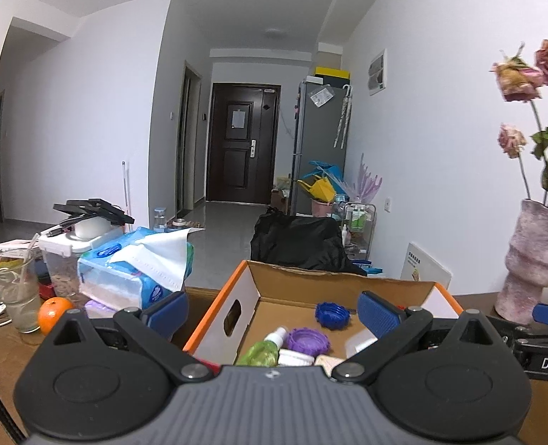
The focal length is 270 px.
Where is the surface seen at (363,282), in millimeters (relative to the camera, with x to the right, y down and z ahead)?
(143, 96, 401)

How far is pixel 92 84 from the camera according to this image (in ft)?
6.722

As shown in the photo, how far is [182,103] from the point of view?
3.237m

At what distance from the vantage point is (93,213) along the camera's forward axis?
0.302 m

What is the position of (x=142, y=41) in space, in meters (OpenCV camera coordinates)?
(-1.314, -1.828, 1.977)

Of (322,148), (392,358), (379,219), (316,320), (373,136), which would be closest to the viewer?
(392,358)

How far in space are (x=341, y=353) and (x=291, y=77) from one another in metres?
4.672

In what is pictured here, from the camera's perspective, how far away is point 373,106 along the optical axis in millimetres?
1977

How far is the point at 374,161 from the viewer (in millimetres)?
1975

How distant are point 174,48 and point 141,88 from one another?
2.334ft

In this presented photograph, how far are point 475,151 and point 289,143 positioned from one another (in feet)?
12.669

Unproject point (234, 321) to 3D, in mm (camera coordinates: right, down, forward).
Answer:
(-51, 127, 322)

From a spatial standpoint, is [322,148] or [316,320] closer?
[316,320]

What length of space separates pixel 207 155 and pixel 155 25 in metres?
2.685

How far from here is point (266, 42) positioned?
11.360 ft

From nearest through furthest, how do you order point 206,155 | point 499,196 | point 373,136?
point 499,196
point 373,136
point 206,155

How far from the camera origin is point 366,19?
2.015 metres

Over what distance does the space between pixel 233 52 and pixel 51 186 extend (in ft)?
11.248

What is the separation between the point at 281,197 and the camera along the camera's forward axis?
4101 millimetres

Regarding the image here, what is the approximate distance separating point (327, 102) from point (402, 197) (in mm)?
1648

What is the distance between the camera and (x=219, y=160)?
178.02 inches

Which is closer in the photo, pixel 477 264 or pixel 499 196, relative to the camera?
pixel 499 196

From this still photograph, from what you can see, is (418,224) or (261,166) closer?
(418,224)
